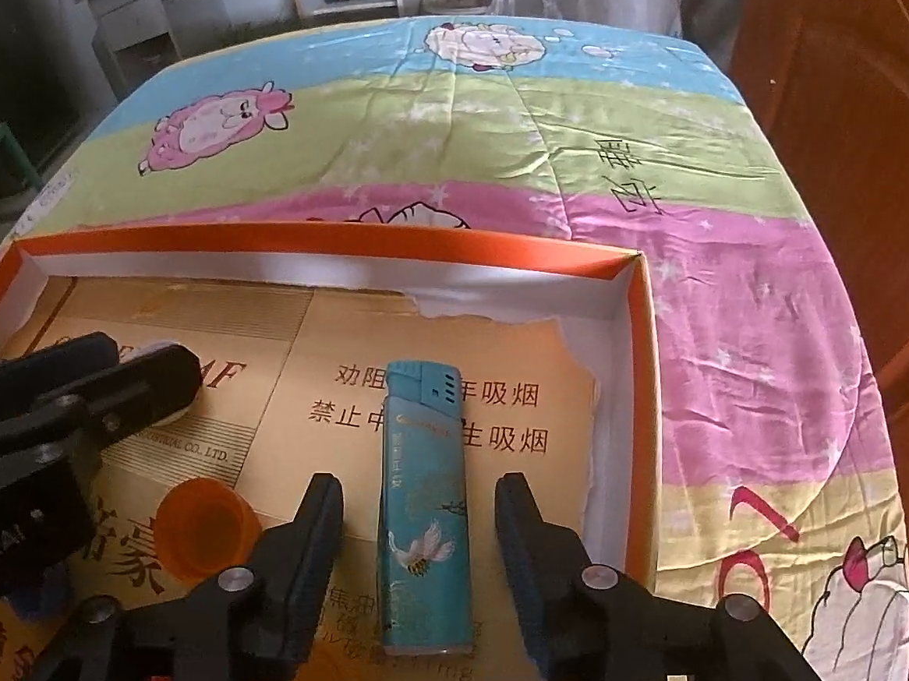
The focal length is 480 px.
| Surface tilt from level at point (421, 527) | 5° |
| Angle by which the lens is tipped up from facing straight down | 34° |
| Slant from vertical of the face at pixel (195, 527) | 73° |
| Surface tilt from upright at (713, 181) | 90° |
